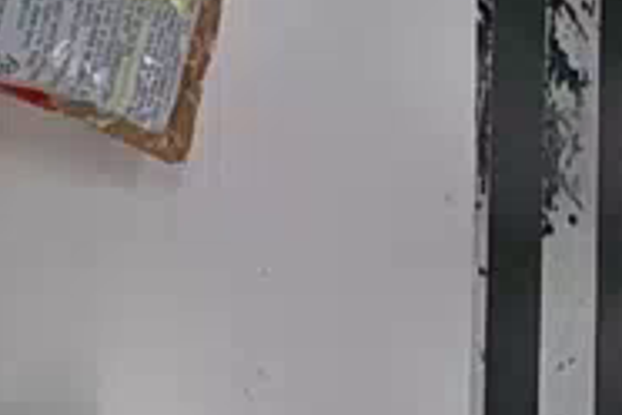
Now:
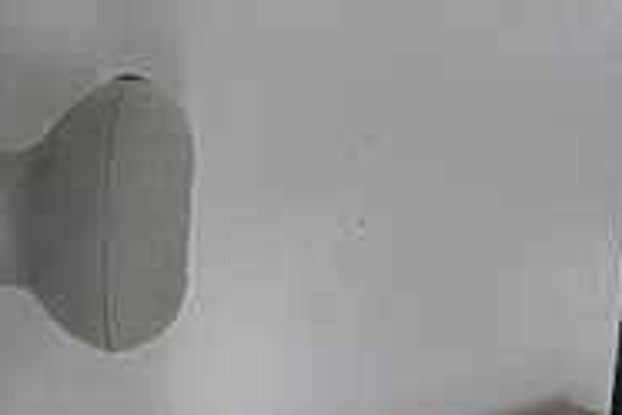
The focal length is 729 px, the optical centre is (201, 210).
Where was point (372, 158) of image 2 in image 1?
[262, 389]
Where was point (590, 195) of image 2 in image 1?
[434, 384]
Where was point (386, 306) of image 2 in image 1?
out of view
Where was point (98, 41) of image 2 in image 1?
[50, 339]
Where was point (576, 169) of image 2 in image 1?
[422, 365]
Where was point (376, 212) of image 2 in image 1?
out of view
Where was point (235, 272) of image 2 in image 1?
out of view
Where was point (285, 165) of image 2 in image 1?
[195, 408]
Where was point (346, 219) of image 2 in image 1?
out of view
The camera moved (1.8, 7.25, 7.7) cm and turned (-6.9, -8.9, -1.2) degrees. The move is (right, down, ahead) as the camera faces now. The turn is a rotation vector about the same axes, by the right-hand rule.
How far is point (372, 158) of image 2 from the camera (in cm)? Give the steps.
Match in image 1: (262, 389)
Lens distortion: small
Without the rotation = (262, 389) rotated by (6.9, 8.9, 1.2) degrees = (373, 304)
Parallax in y = 304 - 158 = 146 px
Pixels from centre = 304 - 210 = 94 px
Depth = (focal length × move down - pixels from centre × move ahead) / parallax = (729 × 7.25 - 94 × 7.7) / 146 = (5285.25 - 723.8) / 146 = 4561.45 / 146 = 31.2 cm
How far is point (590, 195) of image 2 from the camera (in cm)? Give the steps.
Match in image 1: (434, 384)
Lens distortion: small
Without the rotation = (434, 384) rotated by (6.9, 8.9, 1.2) degrees = (557, 308)
Parallax in y = 308 - 195 = 113 px
Pixels from centre = 308 - 210 = 98 px
Depth = (focal length × move down - pixels from centre × move ahead) / parallax = (729 × 7.25 - 98 × 7.7) / 113 = (5285.25 - 754.6) / 113 = 4530.65 / 113 = 40.1 cm
